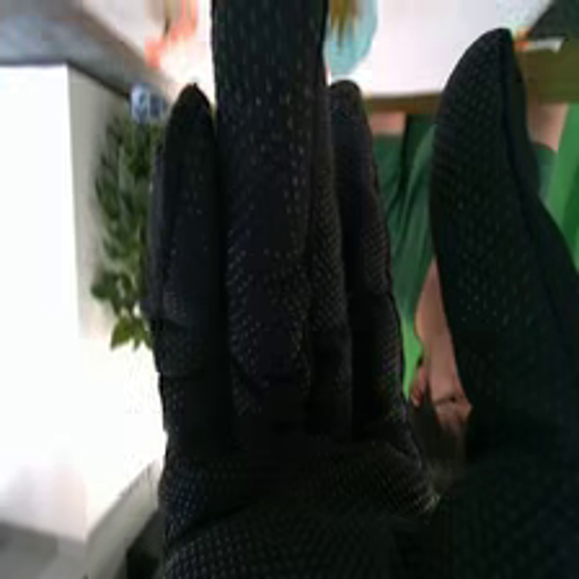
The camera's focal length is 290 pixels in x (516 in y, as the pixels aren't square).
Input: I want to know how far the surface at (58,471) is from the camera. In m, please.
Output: About 2.689 meters.
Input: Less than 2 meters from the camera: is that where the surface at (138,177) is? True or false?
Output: False
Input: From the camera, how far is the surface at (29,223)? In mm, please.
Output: I'd say 2549 millimeters.
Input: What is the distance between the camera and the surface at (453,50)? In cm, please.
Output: About 23.7 centimeters.
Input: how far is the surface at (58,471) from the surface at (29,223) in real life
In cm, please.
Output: Roughly 129.6 centimeters in a straight line.
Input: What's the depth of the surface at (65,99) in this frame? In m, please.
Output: About 2.464 meters.
